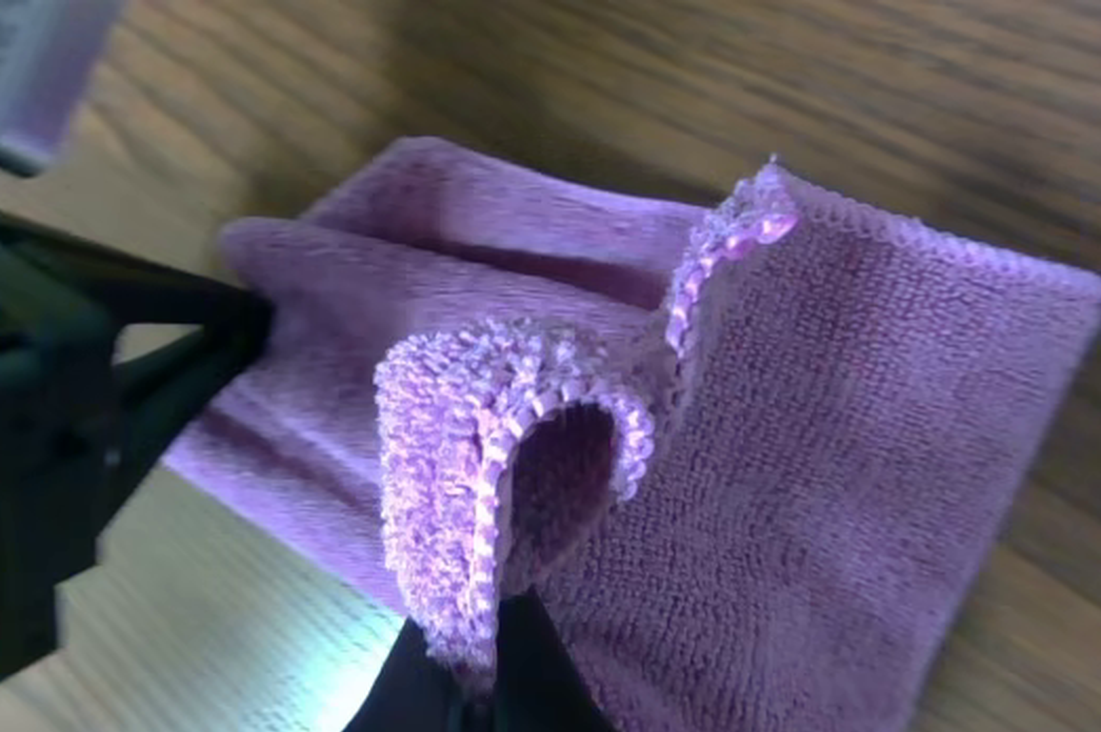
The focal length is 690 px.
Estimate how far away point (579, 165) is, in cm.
17.6
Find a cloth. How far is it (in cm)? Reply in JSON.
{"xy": [434, 430], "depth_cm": 8.3}
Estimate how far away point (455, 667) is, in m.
0.070
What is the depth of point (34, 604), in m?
0.117
